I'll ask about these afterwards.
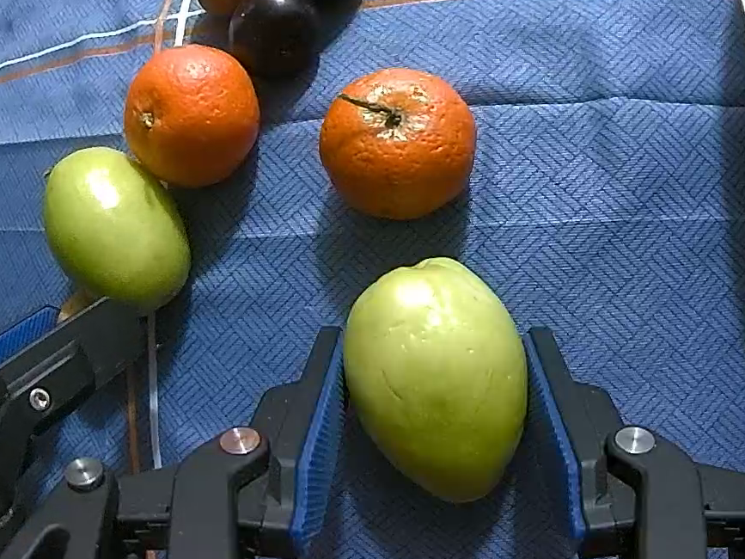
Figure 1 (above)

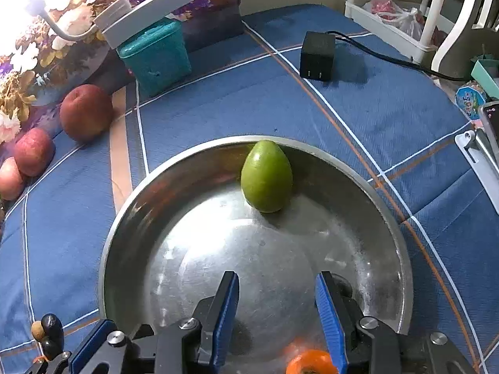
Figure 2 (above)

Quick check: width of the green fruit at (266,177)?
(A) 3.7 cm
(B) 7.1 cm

A

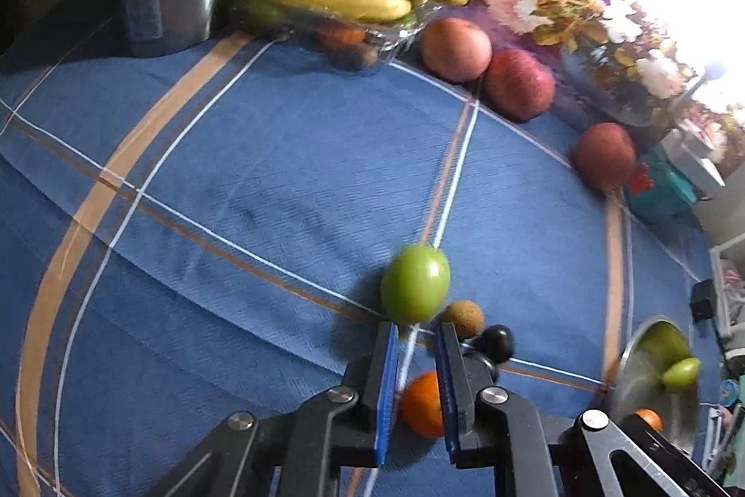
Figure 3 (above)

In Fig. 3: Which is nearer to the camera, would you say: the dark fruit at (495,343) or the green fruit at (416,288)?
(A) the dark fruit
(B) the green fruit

B

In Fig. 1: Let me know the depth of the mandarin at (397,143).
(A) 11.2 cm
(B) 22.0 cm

A

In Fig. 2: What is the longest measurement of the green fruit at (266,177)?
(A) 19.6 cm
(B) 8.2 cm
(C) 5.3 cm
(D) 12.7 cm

C

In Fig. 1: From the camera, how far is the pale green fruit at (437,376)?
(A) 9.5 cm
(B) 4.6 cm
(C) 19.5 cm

A

